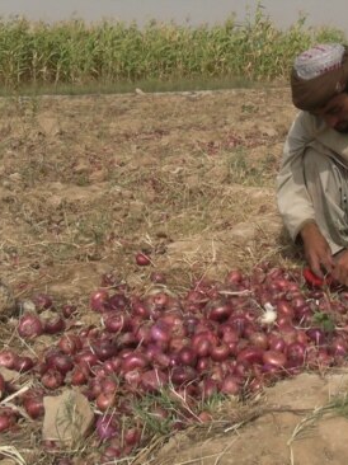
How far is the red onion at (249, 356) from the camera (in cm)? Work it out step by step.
Opposite edges: (237, 355), (262, 355)
Physical span ≈ 9.2 cm
Span in the image = 262 - 237 = 25 px
Focal length ≈ 680 px
Depth = focal length · physical span / span in the image = 680 · 9.2 / 25 = 250.2 cm
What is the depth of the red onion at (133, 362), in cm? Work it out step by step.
Opposite edges: (122, 363), (148, 361)
Physical span ≈ 9.4 cm
Span in the image = √((148 - 122)² + (363 - 361)²) = 26 px
Depth = focal length · physical span / span in the image = 680 · 9.4 / 26 = 245.8 cm
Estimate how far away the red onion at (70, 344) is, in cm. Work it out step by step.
Opposite edges: (57, 344), (82, 344)
Physical span ≈ 9.6 cm
Span in the image = 82 - 57 = 25 px
Depth = focal length · physical span / span in the image = 680 · 9.6 / 25 = 261.1 cm
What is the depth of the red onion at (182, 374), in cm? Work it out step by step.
Opposite edges: (170, 375), (197, 375)
Physical span ≈ 9.5 cm
Span in the image = 197 - 170 = 27 px
Depth = focal length · physical span / span in the image = 680 · 9.5 / 27 = 239.3 cm
